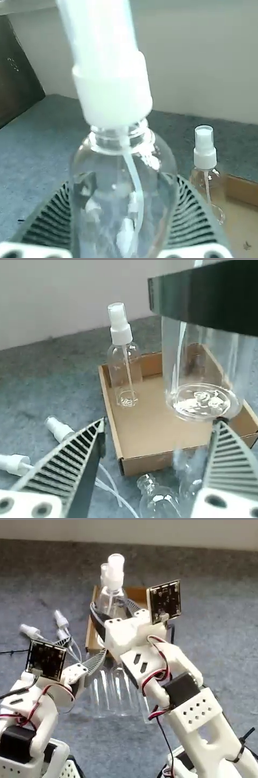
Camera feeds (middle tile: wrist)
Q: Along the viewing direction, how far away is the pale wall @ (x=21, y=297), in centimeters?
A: 41.3 cm
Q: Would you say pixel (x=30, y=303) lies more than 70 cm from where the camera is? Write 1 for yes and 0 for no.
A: 0
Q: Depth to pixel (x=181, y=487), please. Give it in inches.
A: 10.0 in
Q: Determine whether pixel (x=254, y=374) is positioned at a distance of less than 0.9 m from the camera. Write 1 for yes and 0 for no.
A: 1
